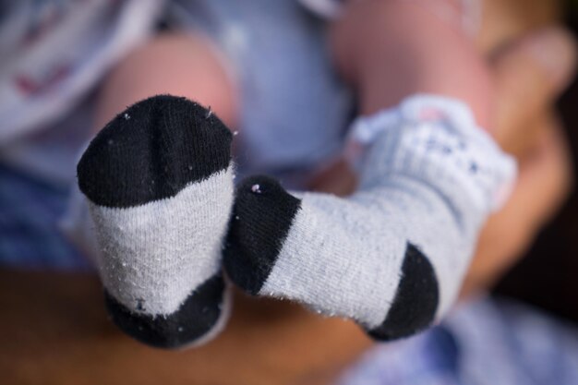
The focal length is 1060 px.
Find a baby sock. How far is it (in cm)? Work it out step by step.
Position in the image: (379, 223)
Endpoints: (249, 293), (504, 154)
Size in the image = sqrt((504 - 249)^2 + (293 - 154)^2) = 290 px
Actual size ≈ 8.6 cm
Depth = focal length * actual size / size in the image = 1060 * 8.6 / 290 = 31.4 cm
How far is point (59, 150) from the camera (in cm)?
46.4
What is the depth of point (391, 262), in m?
0.31
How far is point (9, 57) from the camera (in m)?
0.46
